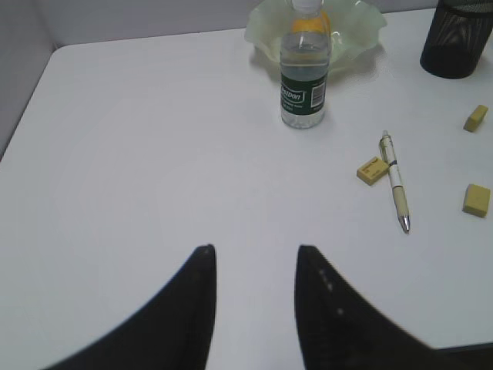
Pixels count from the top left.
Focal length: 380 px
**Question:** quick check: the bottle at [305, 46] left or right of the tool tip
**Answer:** right

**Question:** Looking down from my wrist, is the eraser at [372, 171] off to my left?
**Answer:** nope

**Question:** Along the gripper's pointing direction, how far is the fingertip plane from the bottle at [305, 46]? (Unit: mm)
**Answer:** 349 millimeters

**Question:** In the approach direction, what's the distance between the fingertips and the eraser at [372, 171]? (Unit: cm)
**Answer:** 30.7 centimeters

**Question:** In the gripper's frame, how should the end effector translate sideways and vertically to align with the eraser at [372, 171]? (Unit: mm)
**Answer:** right: 140 millimeters and down: 83 millimeters

